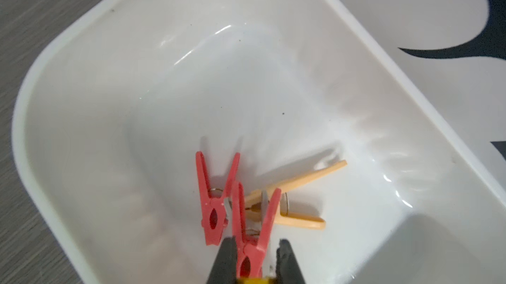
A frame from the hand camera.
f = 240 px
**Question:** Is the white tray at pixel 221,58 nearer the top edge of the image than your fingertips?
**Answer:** yes

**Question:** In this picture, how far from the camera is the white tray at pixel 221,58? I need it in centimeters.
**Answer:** approx. 17.2 cm

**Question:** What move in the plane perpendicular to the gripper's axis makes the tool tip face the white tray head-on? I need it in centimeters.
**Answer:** left: 3.3 cm; up: 4.6 cm

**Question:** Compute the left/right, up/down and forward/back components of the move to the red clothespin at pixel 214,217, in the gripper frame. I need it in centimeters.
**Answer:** left: 3.4 cm; down: 3.7 cm; forward: 4.9 cm

